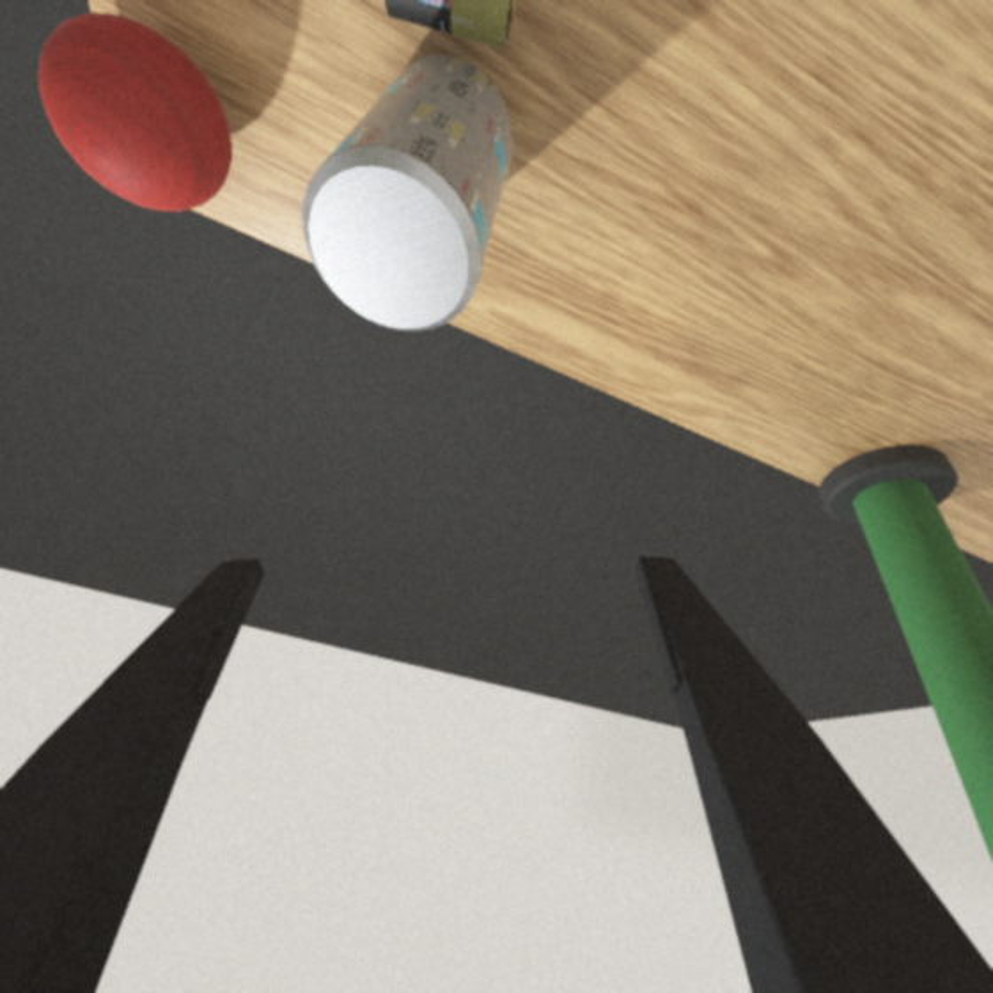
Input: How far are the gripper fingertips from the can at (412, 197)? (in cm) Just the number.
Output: 12.0
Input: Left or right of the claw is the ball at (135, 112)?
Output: left
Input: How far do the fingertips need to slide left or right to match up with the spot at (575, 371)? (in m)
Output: 0.076 right
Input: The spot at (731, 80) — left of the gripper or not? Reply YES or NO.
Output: NO.
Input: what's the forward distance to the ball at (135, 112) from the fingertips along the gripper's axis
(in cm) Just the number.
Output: 17.5
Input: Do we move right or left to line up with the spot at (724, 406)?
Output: right
